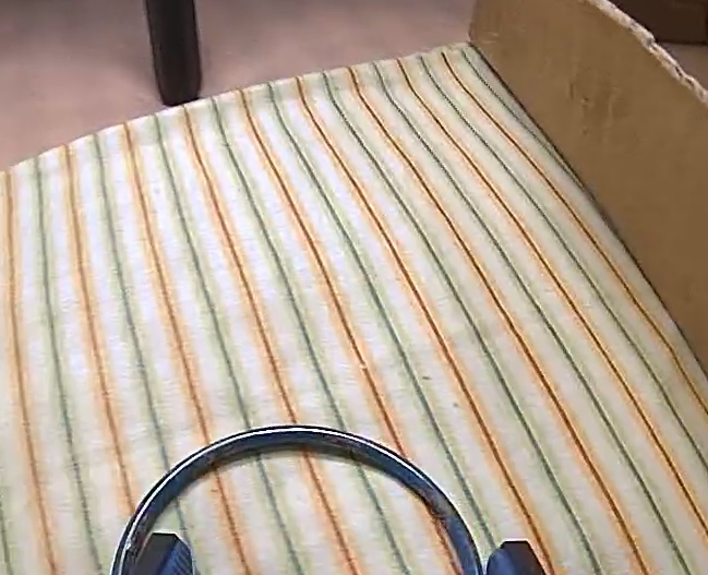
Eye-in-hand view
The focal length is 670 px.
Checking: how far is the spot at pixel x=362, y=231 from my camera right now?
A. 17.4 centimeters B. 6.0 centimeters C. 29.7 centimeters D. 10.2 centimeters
A
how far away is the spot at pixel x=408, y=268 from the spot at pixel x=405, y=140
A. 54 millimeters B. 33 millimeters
A
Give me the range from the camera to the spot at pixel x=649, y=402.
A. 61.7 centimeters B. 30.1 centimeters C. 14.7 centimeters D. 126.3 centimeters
C
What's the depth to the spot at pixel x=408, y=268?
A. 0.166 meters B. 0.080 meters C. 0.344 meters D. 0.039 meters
A
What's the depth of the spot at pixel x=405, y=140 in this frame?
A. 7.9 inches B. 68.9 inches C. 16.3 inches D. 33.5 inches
A
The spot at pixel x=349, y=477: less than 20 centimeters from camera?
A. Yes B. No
A
